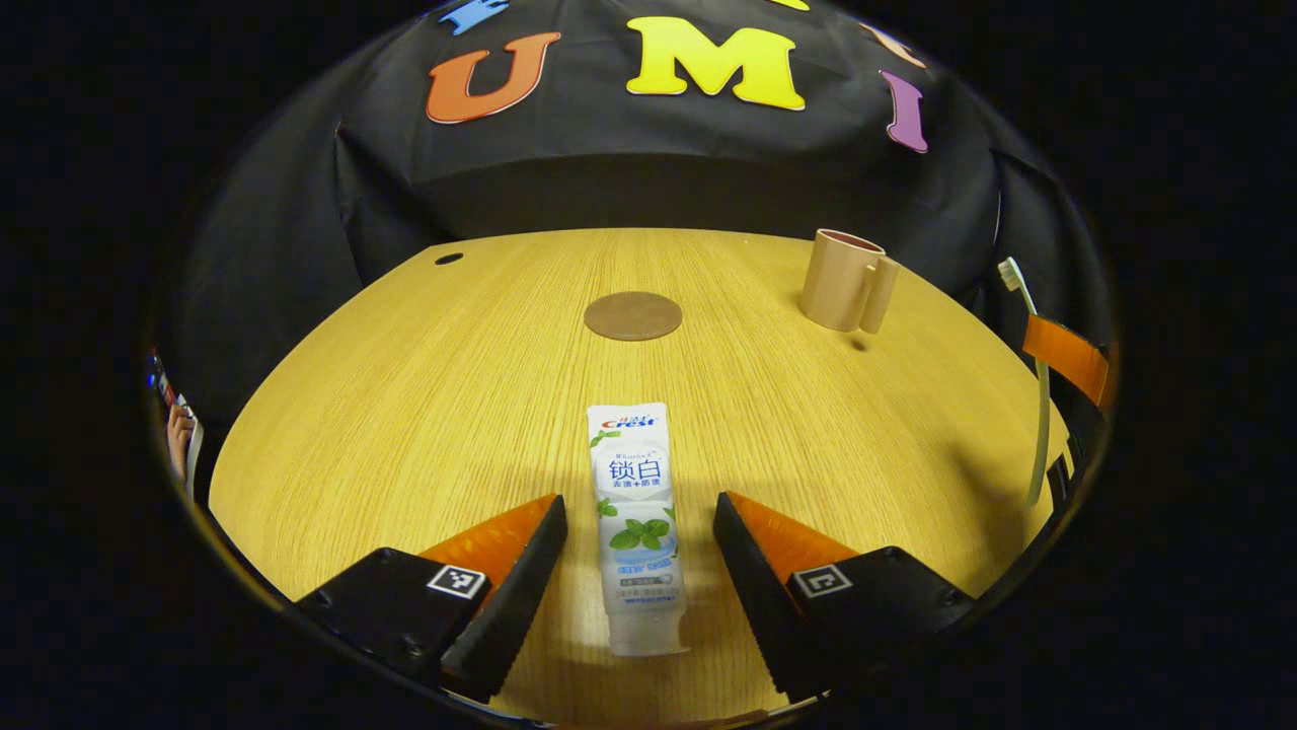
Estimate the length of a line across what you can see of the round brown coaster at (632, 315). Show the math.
Real size ≈ 8.9 cm
Opposite edges: (584, 316), (682, 316)
Size in the image = 682 − 584 = 98 px
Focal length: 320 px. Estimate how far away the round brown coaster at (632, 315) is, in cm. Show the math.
Depth = focal length × real size ÷ size in the image = 320 × 8.9 ÷ 98 = 29.1 cm
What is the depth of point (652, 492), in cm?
14.6
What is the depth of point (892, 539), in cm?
11.5
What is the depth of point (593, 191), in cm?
49.3
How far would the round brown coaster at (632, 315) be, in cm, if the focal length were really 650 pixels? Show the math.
Depth = focal length × real size ÷ size in the image = 650 × 8.9 ÷ 98 = 59.0 cm
